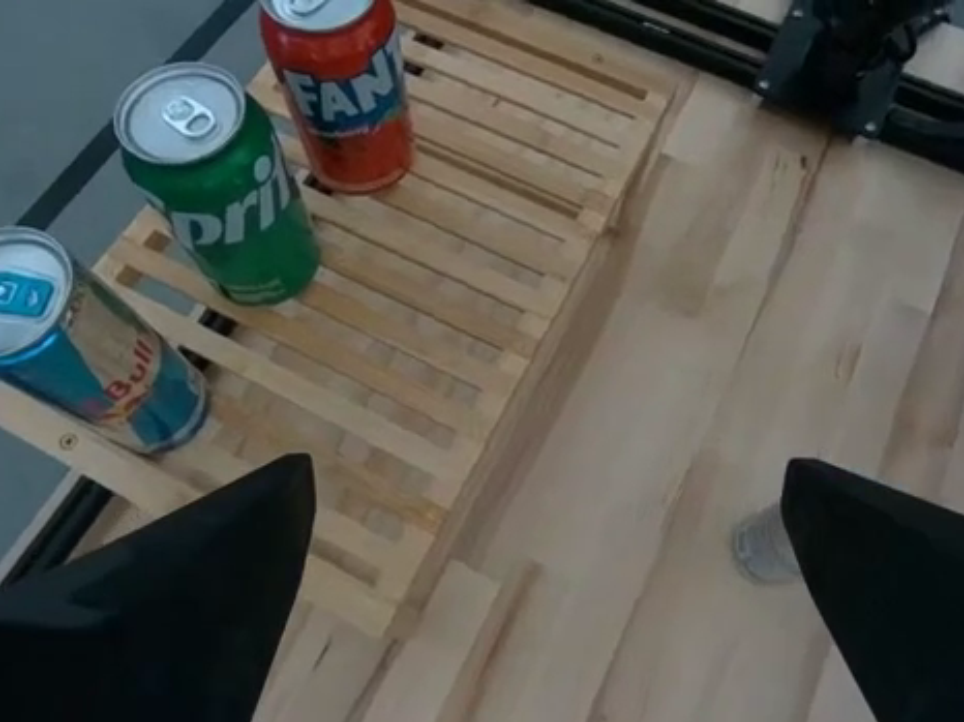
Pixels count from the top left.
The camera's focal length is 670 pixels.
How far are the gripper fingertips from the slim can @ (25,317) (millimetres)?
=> around 219 mm
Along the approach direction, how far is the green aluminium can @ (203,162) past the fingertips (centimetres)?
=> around 19.0 cm
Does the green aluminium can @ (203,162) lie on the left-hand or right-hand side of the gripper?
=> left
